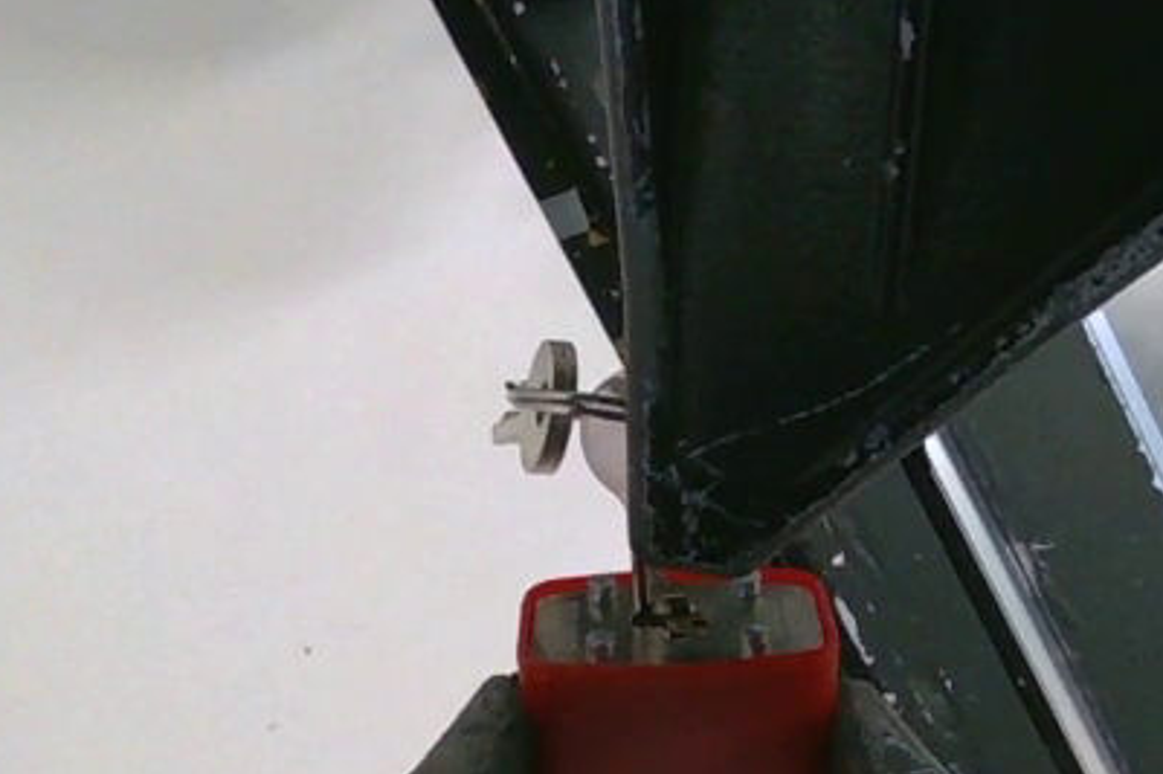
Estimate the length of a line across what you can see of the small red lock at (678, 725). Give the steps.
Physical size ≈ 3.1 cm
Edge pixels: (536, 728), (831, 722)
Apparent size = √((831 - 536)² + (728 - 722)²) = 295 px
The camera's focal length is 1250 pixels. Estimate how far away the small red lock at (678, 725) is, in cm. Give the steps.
Depth = focal length · physical size / apparent size = 1250 · 3.1 / 295 = 13.1 cm
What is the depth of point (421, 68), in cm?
34.5
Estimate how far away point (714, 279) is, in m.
0.109
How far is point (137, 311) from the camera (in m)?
0.324
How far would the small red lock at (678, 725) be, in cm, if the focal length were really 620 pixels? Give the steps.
Depth = focal length · physical size / apparent size = 620 · 3.1 / 295 = 6.5 cm
